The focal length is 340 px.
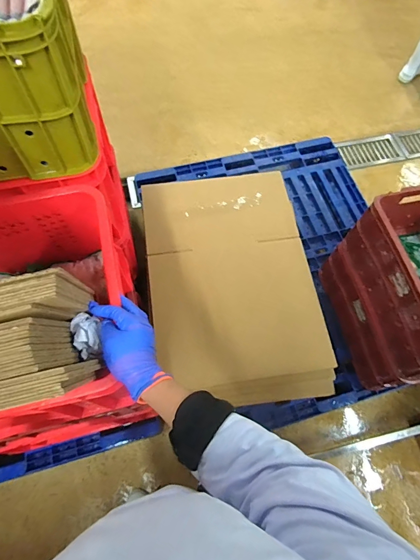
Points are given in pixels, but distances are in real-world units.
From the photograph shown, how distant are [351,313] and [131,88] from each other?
5.595 feet

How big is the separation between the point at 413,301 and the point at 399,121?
157.3 cm

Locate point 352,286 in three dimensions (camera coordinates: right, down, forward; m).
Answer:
(0.494, 0.023, 1.187)

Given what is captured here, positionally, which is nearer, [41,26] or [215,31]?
[41,26]

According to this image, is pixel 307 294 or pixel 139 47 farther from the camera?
pixel 139 47

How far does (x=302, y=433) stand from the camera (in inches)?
50.44

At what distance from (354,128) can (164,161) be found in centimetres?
111.5

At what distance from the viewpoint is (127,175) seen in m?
1.79

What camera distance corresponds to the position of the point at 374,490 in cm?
124.1

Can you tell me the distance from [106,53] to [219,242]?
164.1cm

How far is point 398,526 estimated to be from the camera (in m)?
1.23

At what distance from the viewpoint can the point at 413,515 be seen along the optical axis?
122.7cm

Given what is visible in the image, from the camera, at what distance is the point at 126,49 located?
2.04 metres

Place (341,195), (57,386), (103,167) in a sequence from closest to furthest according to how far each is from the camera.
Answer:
(57,386)
(103,167)
(341,195)

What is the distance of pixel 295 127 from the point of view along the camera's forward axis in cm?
198.3

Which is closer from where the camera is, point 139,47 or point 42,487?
point 42,487

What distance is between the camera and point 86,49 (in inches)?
76.84

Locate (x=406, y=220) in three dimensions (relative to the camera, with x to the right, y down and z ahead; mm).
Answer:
(668, -204, 1162)

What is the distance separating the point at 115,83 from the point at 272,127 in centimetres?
92.5

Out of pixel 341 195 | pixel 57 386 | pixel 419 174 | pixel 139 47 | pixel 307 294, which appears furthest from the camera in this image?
pixel 139 47

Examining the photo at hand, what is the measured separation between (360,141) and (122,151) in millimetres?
1322

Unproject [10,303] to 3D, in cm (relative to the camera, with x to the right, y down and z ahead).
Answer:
(-21.6, 2.6, 37.1)

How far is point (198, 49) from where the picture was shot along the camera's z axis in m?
2.14
